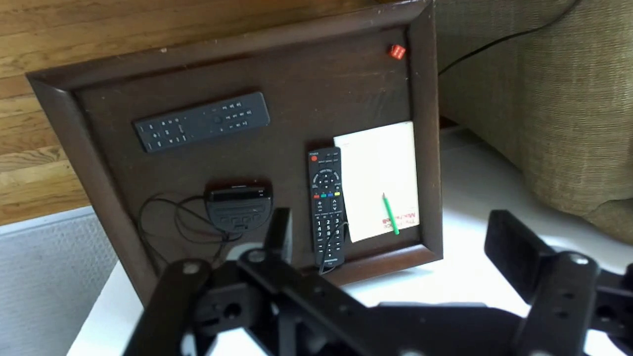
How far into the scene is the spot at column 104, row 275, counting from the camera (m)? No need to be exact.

About 1.3 m

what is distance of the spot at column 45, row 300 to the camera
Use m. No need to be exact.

About 1.3 m

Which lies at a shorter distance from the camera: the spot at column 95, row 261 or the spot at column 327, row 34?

The spot at column 327, row 34

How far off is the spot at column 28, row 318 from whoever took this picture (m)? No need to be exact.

About 1.3 m

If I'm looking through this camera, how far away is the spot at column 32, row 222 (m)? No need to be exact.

About 1.2 m

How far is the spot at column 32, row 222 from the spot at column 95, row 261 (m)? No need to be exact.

About 0.2 m

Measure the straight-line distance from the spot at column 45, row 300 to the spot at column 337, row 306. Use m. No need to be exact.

About 1.6 m

